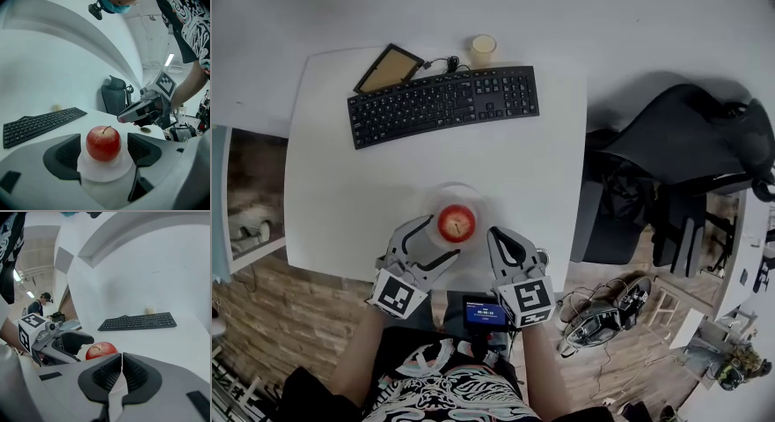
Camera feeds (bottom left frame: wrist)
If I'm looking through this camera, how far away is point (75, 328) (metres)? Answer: 1.102 metres
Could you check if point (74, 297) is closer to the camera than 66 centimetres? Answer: no
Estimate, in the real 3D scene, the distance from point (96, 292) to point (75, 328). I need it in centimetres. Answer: 68.0 centimetres
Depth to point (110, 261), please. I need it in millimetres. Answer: 519 millimetres
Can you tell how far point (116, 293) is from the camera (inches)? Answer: 23.3 inches
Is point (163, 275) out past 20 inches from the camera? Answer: no
